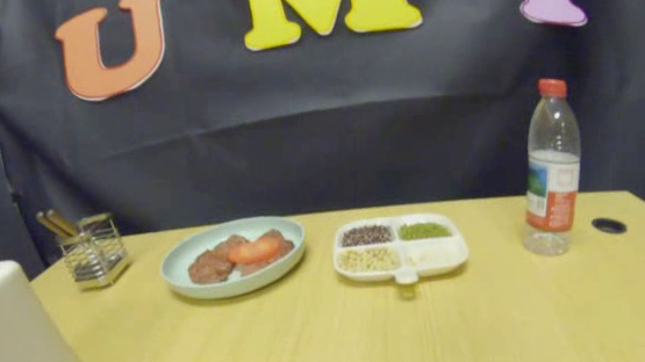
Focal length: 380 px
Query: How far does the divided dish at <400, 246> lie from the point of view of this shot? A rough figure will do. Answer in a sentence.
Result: The camera is separated from the divided dish at <400, 246> by 0.45 m.
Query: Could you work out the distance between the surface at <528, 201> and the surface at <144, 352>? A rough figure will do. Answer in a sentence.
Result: A straight line from the surface at <528, 201> to the surface at <144, 352> would be 0.49 m long.
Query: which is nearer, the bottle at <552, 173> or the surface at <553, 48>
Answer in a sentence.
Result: Weighing the bottle at <552, 173> against the surface at <553, 48> for camera distance, the nearer is the bottle at <552, 173>.
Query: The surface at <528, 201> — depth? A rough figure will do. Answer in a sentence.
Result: The surface at <528, 201> lies at roughly 0.42 m from the camera.
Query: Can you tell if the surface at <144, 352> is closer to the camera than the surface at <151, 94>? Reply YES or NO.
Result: YES.
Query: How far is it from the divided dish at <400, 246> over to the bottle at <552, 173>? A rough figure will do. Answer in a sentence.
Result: As the crow flies, the divided dish at <400, 246> to the bottle at <552, 173> is 0.22 m.
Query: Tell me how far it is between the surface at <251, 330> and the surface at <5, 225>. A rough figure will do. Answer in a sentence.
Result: A string stretched from the surface at <251, 330> to the surface at <5, 225> would measure 0.86 m.
